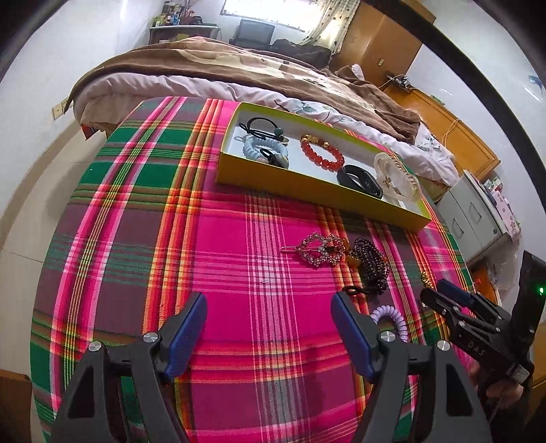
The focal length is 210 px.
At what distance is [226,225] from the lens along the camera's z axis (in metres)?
0.165

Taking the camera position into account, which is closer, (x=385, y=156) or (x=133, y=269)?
(x=133, y=269)

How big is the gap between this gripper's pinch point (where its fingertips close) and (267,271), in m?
0.025

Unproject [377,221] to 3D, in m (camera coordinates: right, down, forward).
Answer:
(0.130, -0.021, 0.233)

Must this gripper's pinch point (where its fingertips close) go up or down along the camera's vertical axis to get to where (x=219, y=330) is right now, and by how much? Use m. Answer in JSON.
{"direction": "down", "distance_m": 0.022}

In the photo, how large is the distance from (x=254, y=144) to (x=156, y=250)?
0.173m

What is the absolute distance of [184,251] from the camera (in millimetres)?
141

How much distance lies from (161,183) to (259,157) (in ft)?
0.331

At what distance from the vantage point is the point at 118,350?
0.203 feet

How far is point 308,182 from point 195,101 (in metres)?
0.266

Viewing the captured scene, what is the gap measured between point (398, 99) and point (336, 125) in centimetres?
168.2

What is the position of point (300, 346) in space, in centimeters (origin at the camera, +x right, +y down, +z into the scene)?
(2.0, 7.3, 12.8)

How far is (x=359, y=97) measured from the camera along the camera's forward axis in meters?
1.248

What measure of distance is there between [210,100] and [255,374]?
0.386 metres

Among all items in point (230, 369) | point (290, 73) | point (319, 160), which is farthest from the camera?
point (290, 73)

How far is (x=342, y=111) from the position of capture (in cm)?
70.4

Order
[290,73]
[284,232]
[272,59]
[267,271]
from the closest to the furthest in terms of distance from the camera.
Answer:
[267,271]
[284,232]
[290,73]
[272,59]

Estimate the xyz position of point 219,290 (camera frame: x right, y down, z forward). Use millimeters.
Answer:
(-34, 35, 134)

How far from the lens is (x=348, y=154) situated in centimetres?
30.7

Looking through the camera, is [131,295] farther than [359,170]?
No

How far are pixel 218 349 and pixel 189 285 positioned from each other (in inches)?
1.80

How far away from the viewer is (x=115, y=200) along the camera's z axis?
144 millimetres

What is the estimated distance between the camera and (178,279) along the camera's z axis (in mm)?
129

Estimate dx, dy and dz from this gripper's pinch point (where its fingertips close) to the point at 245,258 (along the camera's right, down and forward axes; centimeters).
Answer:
(-1.8, -2.0, 2.4)

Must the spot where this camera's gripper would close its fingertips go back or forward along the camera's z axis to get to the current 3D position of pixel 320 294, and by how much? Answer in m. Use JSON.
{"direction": "forward", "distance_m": 0.025}

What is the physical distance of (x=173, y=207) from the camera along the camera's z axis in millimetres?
159

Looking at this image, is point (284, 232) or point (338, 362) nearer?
point (338, 362)
